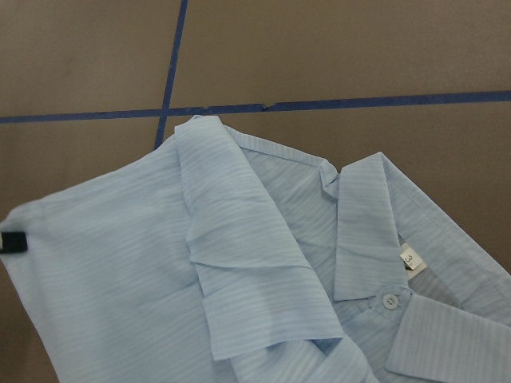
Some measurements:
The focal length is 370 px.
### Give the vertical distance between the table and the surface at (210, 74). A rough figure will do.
about 0.00 m

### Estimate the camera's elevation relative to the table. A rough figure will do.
about 0.34 m

